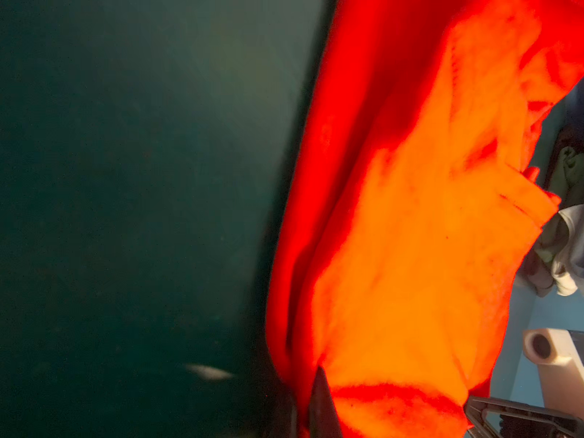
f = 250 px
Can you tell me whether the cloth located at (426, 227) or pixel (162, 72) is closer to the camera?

pixel (162, 72)

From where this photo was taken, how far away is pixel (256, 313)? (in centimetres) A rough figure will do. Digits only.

8

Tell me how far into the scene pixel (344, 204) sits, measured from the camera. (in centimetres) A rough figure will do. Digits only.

8

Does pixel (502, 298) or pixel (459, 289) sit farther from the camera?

pixel (502, 298)

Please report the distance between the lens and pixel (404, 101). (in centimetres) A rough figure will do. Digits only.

9

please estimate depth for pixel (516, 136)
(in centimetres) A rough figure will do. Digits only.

16

